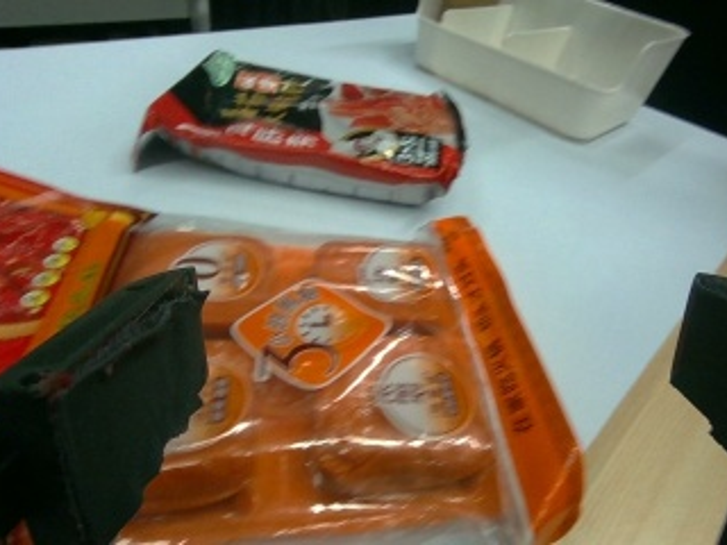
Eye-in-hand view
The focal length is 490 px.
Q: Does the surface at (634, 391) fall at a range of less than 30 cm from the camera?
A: yes
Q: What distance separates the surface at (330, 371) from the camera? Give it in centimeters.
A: 18.0 cm, roughly.
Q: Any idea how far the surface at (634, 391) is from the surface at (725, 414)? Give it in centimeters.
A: Approximately 18.9 cm.
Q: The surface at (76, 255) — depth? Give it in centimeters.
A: Estimated at 22.6 cm.
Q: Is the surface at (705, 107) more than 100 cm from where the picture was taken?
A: no
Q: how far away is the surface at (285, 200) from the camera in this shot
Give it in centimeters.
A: 30.0 cm from the camera.
